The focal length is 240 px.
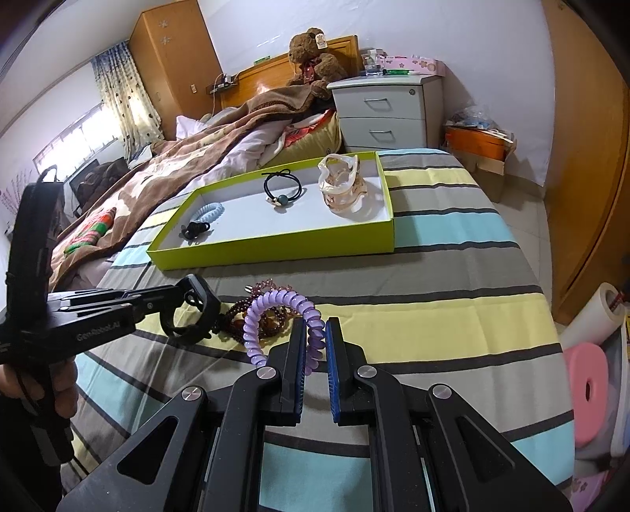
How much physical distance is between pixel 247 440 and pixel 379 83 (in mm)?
1000

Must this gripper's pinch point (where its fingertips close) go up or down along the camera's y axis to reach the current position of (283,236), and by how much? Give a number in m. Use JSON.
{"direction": "up", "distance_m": 0.060}

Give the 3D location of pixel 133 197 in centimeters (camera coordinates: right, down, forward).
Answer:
(-79.8, -29.9, 83.1)

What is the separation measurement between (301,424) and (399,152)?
0.372 m

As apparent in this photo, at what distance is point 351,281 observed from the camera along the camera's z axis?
187 millimetres

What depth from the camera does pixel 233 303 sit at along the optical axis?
0.201 meters

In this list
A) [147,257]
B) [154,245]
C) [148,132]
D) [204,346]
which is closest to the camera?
[204,346]

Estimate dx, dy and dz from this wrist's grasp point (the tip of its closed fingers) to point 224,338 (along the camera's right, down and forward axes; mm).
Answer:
(-71, 22, 48)

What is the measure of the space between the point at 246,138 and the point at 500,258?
845 millimetres

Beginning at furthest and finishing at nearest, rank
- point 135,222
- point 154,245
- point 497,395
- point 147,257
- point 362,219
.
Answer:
1. point 135,222
2. point 147,257
3. point 154,245
4. point 362,219
5. point 497,395

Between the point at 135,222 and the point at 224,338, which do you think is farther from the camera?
the point at 135,222

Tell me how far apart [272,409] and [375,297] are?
124mm

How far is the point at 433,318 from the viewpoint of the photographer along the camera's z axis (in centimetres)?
14.6

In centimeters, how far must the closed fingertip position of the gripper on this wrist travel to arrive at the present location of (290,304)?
2.0

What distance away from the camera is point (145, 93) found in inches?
64.02

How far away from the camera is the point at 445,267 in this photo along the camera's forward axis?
0.561 ft

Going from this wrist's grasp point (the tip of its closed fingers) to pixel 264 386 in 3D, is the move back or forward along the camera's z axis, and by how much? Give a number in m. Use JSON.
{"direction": "back", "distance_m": 0.060}

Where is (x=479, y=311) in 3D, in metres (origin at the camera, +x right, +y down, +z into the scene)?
(0.116, 0.032, 0.137)

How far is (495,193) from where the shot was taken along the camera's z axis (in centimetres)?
87.3

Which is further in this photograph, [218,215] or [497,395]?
[218,215]

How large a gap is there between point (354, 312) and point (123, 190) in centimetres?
134.8

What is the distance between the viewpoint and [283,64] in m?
1.221

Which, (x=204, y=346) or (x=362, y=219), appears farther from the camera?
(x=362, y=219)

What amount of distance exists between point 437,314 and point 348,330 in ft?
0.205

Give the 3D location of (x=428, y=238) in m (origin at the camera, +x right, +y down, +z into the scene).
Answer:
(0.102, -0.024, 0.197)

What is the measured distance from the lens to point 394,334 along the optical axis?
14.8 centimetres

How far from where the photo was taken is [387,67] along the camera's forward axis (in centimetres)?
82.1
